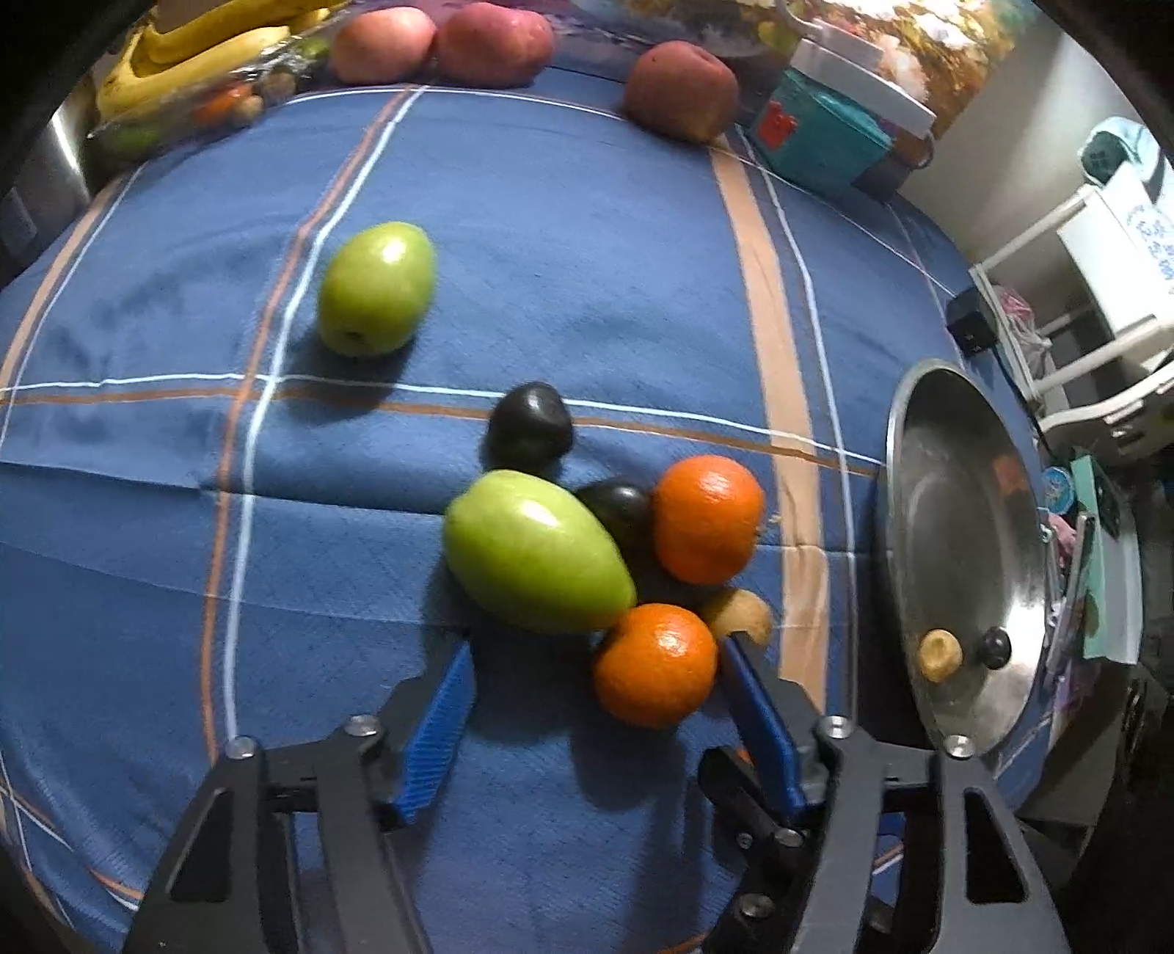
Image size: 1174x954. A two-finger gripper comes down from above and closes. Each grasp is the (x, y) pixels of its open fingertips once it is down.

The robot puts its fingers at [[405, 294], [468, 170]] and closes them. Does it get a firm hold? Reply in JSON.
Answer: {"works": false, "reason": "finger_hits_object"}

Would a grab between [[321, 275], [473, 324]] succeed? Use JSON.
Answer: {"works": true}

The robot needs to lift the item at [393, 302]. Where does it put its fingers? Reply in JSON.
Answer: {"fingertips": [[307, 302], [463, 310]]}

